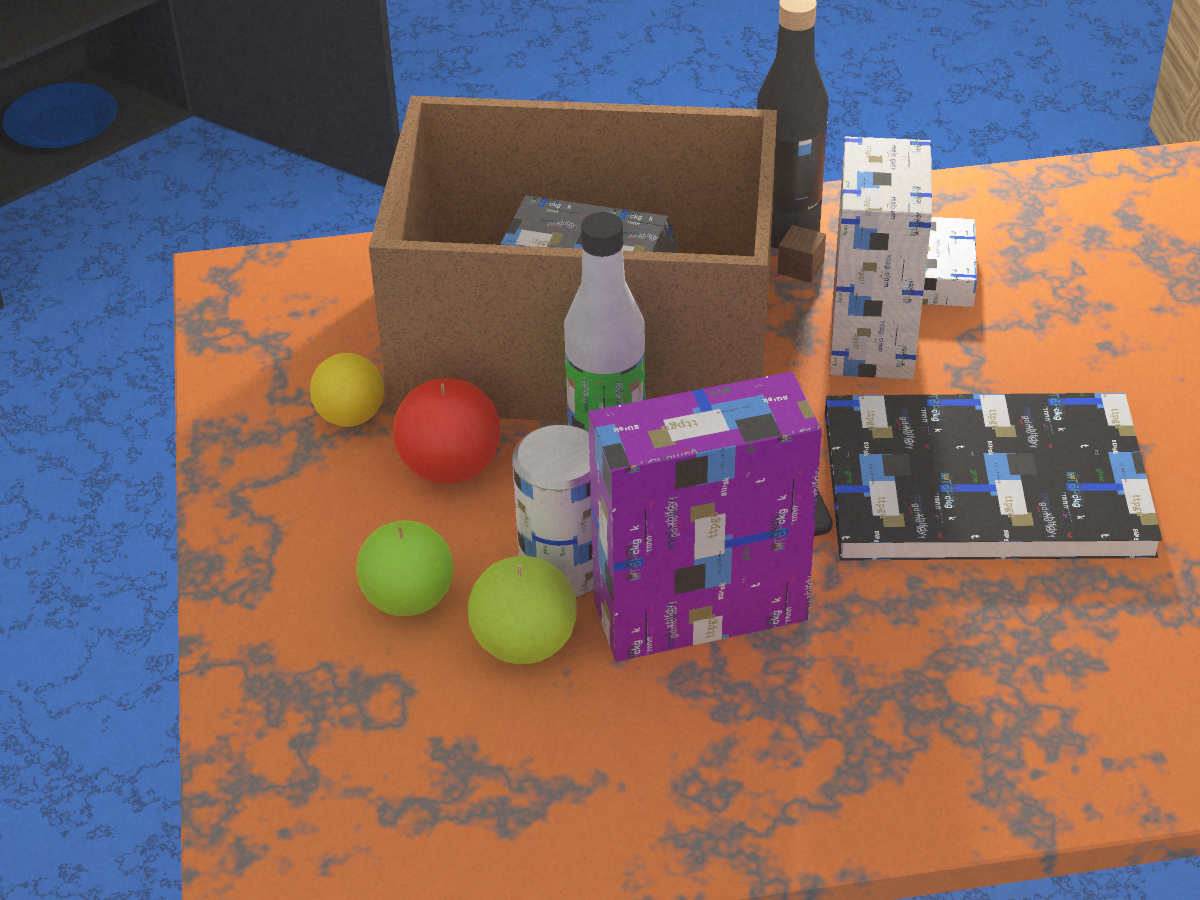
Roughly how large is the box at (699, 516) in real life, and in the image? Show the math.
Physical size ≈ 15.9 cm
Edges: (592, 538), (816, 494)
Size in the image = sqrt((816 - 592)^2 + (538 - 494)^2) = 228 px
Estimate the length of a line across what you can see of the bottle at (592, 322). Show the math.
Physical size ≈ 5.9 cm
Edges: (564, 322), (644, 322)
Size in the image = 644 - 564 = 80 px
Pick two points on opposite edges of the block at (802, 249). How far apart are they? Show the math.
Physical size ≈ 4.3 cm
Edges: (794, 277), (808, 229)
Size in the image = sqrt((808 - 794)^2 + (277 - 229)^2) = 50 px
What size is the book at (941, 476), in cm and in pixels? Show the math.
Physical size ≈ 23.9 cm
Edges: (831, 478), (1145, 475)
Size in the image = sqrt((1145 - 831)^2 + (478 - 475)^2) = 314 px
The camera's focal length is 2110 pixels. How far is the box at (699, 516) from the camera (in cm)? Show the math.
Distance from the camera = focal length * physical size / size in the image = 2110 * 15.9 / 228 = 147.1 cm
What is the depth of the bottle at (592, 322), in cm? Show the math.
Distance from the camera = focal length * physical size / size in the image = 2110 * 5.9 / 80 = 155.6 cm
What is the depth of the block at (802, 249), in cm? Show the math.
Distance from the camera = focal length * physical size / size in the image = 2110 * 4.3 / 50 = 181.5 cm
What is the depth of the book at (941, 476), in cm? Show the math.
Distance from the camera = focal length * physical size / size in the image = 2110 * 23.9 / 314 = 160.6 cm
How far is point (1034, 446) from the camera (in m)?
1.638
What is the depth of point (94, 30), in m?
3.147
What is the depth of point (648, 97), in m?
3.107
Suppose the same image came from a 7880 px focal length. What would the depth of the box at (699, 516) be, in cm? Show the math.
Distance from the camera = focal length * physical size / size in the image = 7880 * 15.9 / 228 = 549.5 cm
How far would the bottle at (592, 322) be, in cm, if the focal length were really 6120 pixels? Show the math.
Distance from the camera = focal length * physical size / size in the image = 6120 * 5.9 / 80 = 451.4 cm
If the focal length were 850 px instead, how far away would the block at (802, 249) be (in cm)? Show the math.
Distance from the camera = focal length * physical size / size in the image = 850 * 4.3 / 50 = 73.1 cm
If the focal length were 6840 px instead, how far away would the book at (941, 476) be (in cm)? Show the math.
Distance from the camera = focal length * physical size / size in the image = 6840 * 23.9 / 314 = 520.6 cm
